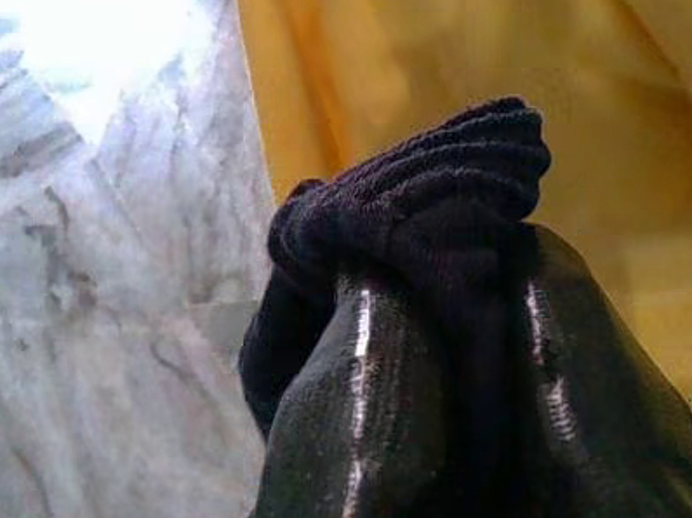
Q: Work out whether the point at (212, 298) or the point at (66, 44) is the more distant one.
(A) the point at (212, 298)
(B) the point at (66, 44)
A: B
Q: The point at (19, 496) is how far from the point at (51, 209)?
(A) 179 mm
(B) 391 mm
A: B
Q: Based on this photo, what's the distance between the point at (691, 426) and the point at (197, 247)?
(A) 906 mm
(B) 1536 mm
(C) 534 mm
A: A
Q: How far does the point at (206, 306) lie from the point of view of this shot?
(A) 1678 mm
(B) 890 mm
A: B
Q: Check whether the distance from the camera to the point at (691, 426) is below 30 mm.
(A) No
(B) Yes
A: A
Q: Need depth of the point at (197, 247) from the camera.
(A) 572 mm
(B) 1539 mm
(C) 938 mm
(D) 2525 mm
A: C
